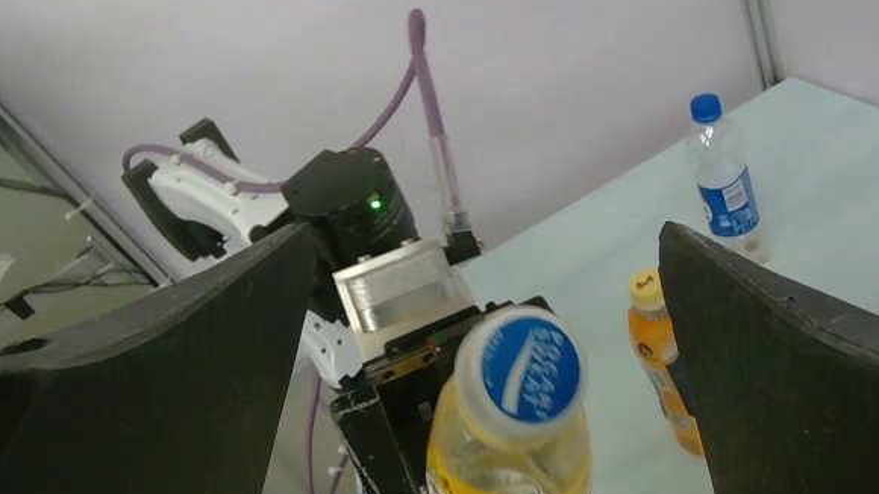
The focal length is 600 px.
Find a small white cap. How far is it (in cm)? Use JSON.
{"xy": [519, 368], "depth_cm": 14.3}
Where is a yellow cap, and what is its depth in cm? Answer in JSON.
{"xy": [643, 285], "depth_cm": 47.3}
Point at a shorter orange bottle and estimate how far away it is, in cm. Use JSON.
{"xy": [650, 326], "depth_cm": 47.8}
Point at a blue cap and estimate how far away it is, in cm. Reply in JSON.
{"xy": [706, 109], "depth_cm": 61.4}
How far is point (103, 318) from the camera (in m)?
0.088
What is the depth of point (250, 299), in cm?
10.9
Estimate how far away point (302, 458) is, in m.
0.776
